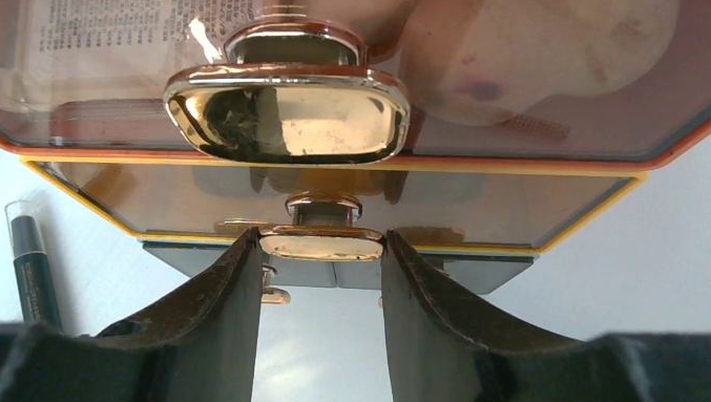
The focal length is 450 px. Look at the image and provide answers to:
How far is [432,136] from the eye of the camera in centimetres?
10.2

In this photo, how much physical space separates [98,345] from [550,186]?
111mm

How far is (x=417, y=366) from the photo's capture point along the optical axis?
0.083 metres

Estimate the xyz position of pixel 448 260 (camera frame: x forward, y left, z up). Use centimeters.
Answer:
(17.3, -3.5, -2.2)

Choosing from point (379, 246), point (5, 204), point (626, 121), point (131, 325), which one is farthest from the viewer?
point (5, 204)

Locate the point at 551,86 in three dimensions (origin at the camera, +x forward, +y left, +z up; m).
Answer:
(0.086, -0.037, 0.021)

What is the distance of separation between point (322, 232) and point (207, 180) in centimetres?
3.6

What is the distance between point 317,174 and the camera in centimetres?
11.9

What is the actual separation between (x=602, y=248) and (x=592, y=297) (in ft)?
0.095

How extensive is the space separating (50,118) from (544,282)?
0.235 metres

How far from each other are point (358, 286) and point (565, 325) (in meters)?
0.109

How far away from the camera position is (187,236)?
171 millimetres

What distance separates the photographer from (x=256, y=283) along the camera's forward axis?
0.105m

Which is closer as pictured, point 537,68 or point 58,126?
point 537,68

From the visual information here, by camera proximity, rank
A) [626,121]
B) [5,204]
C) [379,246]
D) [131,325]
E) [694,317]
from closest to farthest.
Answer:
[131,325]
[626,121]
[379,246]
[694,317]
[5,204]

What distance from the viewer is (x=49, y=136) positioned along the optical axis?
0.107 m

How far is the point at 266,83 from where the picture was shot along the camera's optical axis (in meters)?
0.070

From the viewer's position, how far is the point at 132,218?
0.157 metres

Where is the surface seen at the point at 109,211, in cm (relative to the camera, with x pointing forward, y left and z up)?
(15.0, 8.4, -0.4)

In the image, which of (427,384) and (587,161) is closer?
(427,384)

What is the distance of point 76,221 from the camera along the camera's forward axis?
0.261m

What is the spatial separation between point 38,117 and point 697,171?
0.323m

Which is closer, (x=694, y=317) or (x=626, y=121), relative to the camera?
(x=626, y=121)
